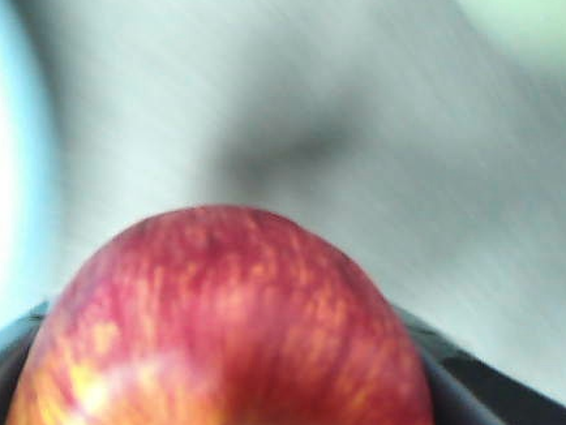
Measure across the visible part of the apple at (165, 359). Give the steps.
True span: about 5.0 cm
Edges: (28, 359), (420, 359)
Span in pixels = 420 - 28 = 392 px
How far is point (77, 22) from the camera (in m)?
0.179
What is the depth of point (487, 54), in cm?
16.4
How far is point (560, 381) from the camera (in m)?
0.172
